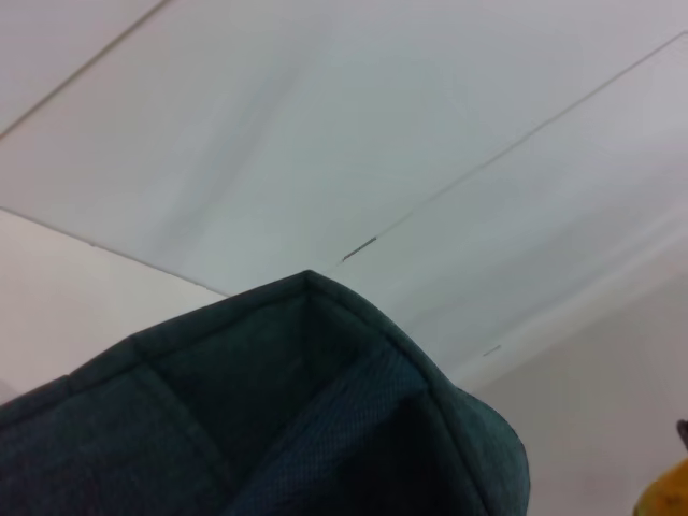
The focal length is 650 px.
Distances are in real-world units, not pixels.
A straight line from point x=507, y=348 to point x=677, y=313 would be 471 millimetres long.
Seen from the camera, point x=674, y=161 lies at a depth of 886 millimetres.
Measured from the camera, point x=84, y=49 is 347 millimetres away.
The estimated depth of point x=677, y=313 from the camera is 1589 millimetres.
The camera is separated from point x=497, y=74 by 529 millimetres.
The Euclidean distance from point x=84, y=49 to point x=497, y=74 measures 321 millimetres.
The difference in camera distance, point x=674, y=386 minus point x=428, y=170, is 970 millimetres.
